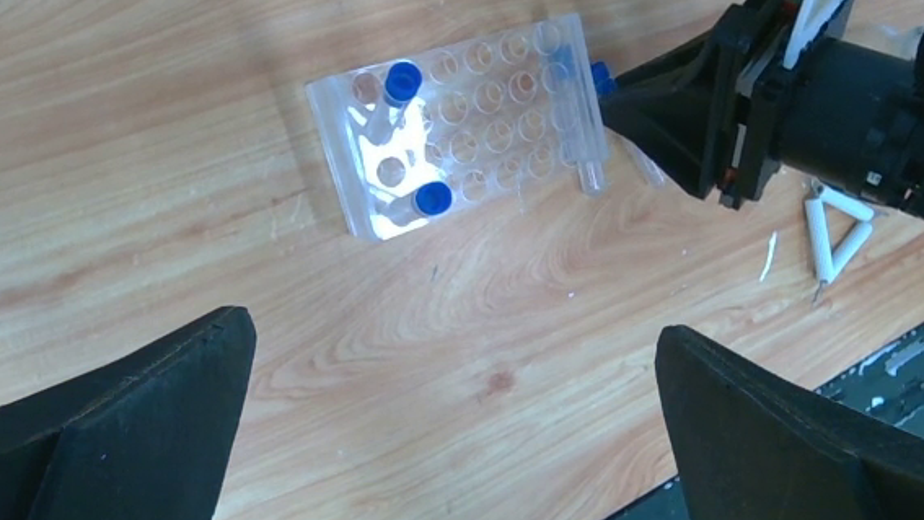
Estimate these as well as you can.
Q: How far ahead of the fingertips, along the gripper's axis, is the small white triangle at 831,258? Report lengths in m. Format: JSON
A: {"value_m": 0.219}
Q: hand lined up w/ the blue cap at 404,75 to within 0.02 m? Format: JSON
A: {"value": false}
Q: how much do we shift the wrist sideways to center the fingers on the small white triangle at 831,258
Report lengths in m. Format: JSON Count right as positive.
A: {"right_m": 0.253}
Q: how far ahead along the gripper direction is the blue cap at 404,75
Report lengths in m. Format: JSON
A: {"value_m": 0.136}
